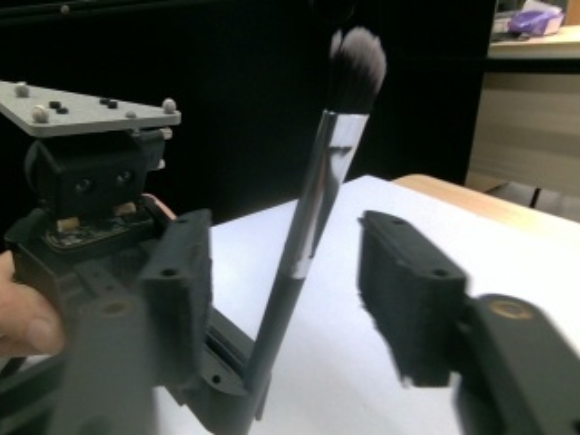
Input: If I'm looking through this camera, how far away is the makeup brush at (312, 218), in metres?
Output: about 0.089 m
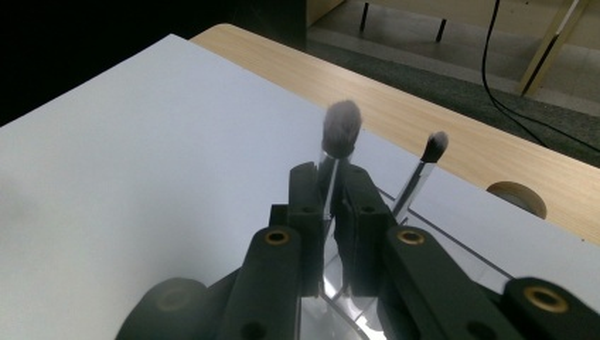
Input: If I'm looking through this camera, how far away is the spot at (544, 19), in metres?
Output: about 1.056 m
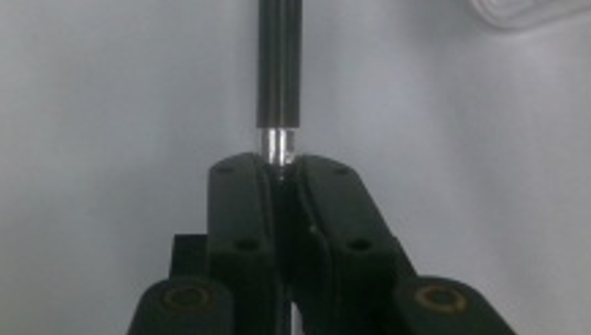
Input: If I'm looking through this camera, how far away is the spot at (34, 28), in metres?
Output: about 0.106 m
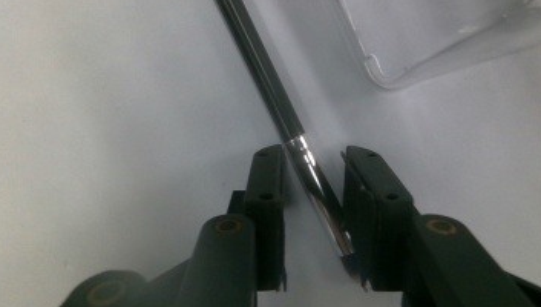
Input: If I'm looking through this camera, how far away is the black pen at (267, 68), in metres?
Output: about 0.104 m
